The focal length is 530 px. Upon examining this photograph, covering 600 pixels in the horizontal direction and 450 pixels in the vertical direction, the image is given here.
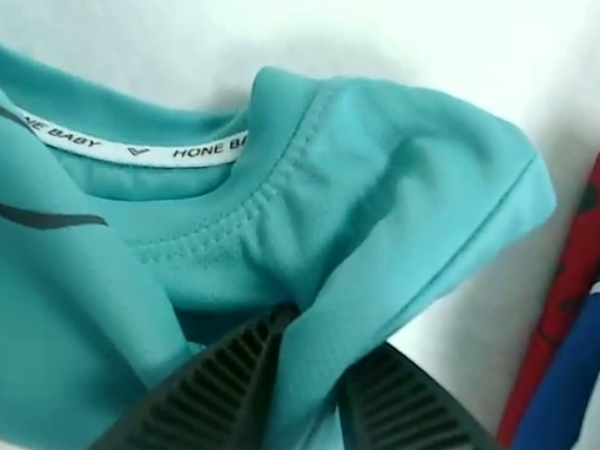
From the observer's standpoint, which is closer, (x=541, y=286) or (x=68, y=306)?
(x=68, y=306)

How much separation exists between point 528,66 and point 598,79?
0.073 ft

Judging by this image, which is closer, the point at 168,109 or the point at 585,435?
the point at 585,435

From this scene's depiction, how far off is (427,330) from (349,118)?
0.236ft

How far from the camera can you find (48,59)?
15.2 cm

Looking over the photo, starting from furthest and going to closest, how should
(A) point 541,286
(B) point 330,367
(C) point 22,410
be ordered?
(A) point 541,286 > (C) point 22,410 > (B) point 330,367

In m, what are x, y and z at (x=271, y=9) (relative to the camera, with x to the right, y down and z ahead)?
(-0.008, -0.060, 0.153)

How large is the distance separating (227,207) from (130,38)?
5.7 centimetres

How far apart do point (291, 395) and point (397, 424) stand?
3.1cm

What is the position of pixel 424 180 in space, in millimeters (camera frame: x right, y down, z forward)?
(28, -10, 118)

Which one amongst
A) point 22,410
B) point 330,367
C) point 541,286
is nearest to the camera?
point 330,367

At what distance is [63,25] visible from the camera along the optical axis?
0.152m

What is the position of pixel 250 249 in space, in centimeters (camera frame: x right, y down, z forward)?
(-1.2, 0.6, 13.2)

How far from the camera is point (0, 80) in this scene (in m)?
0.141

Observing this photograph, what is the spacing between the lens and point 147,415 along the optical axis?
0.299 feet

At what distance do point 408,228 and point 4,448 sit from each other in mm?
137

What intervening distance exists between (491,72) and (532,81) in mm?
13

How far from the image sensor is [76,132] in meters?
0.144

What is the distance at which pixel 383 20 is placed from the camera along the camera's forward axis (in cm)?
15.4

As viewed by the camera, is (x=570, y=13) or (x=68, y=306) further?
(x=570, y=13)

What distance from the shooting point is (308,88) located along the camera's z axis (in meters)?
0.133

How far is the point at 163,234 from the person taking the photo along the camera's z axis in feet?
0.447

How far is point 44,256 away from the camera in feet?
0.414
